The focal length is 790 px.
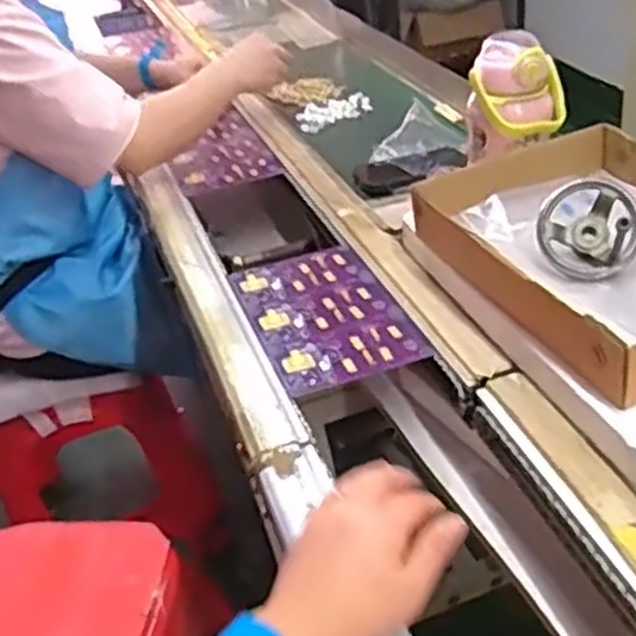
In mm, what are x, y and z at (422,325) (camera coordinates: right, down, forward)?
(104, 8, 785)

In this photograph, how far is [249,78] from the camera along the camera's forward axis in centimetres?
129.9

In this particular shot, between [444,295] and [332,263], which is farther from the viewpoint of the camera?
[332,263]

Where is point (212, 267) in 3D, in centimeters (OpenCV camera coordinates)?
(-11.7, -5.4, 95.9)

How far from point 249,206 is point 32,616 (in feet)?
2.412

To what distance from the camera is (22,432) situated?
1446 millimetres

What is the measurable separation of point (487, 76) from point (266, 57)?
472 millimetres

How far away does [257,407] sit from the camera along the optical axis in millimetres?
698

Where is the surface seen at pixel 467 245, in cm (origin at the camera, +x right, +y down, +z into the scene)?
(14.0, -6.6, 74.2)

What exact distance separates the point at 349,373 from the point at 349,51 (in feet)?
3.999

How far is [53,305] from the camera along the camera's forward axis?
1326mm

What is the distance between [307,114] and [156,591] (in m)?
0.795

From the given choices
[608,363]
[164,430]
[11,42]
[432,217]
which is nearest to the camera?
[608,363]

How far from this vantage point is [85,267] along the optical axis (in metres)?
1.274

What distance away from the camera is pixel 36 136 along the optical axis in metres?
1.158

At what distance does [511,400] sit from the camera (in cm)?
65.5

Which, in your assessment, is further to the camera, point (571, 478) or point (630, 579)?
point (571, 478)

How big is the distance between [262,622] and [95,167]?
870 mm

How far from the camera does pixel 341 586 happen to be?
0.418m

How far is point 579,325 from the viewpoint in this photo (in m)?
0.586

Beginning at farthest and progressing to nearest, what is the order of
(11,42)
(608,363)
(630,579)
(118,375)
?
(118,375)
(11,42)
(608,363)
(630,579)

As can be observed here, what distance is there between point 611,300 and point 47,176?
0.850 meters

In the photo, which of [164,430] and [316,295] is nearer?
[316,295]
